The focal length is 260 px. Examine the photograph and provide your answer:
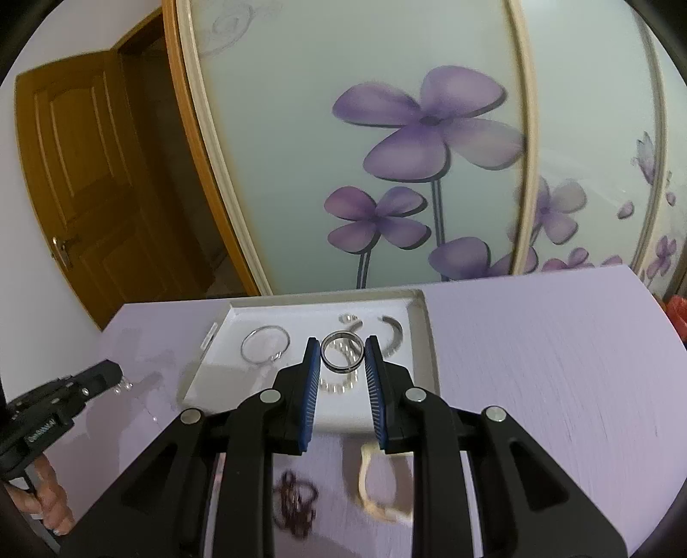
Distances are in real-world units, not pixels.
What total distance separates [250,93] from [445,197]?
1.833 ft

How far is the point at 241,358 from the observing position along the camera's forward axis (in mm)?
329

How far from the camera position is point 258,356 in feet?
1.08

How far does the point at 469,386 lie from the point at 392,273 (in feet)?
1.84

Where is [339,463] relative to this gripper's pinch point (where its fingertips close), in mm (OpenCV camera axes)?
(-5, 137, 76)

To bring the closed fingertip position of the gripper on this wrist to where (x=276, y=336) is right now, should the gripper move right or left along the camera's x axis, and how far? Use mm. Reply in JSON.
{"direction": "left", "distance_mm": 93}

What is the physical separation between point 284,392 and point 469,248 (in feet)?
2.44

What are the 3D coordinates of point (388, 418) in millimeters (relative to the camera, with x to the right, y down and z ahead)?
(13, 40, 68)

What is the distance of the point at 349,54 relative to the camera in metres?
0.43

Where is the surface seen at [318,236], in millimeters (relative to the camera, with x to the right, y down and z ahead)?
(-70, -118, 737)

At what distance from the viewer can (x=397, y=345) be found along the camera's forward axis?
0.998ft

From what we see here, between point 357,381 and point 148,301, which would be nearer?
point 357,381

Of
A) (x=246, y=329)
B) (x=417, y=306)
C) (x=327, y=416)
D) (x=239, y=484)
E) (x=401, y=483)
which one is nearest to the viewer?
(x=239, y=484)

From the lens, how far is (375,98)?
498 millimetres

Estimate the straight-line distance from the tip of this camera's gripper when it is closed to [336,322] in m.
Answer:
0.23

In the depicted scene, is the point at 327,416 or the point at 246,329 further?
the point at 246,329

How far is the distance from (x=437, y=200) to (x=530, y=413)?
55.9 cm

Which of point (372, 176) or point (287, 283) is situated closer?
point (372, 176)

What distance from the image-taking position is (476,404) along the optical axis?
0.734 feet

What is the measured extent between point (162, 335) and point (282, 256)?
0.45 m

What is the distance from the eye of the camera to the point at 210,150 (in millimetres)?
579

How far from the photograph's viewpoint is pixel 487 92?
1.442ft

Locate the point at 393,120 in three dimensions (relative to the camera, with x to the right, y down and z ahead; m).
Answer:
(0.116, -0.365, 0.527)

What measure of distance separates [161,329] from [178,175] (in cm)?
176.2

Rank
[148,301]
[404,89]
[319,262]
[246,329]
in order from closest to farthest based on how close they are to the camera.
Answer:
[246,329]
[404,89]
[319,262]
[148,301]

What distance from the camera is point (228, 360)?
1.078 ft

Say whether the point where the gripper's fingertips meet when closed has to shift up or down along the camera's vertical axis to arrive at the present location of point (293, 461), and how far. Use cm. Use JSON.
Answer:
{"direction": "down", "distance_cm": 14.2}
